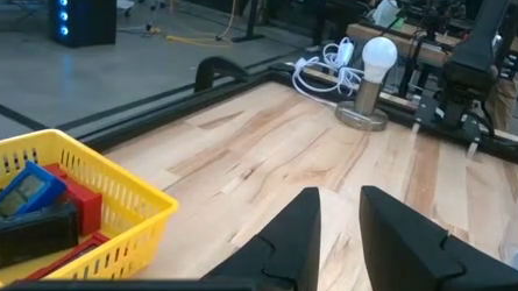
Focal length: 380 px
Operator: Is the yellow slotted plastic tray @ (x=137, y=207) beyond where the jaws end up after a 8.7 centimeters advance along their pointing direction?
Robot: Yes.
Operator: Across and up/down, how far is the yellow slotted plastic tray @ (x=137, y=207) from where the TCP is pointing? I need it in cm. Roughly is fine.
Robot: left: 14 / down: 10
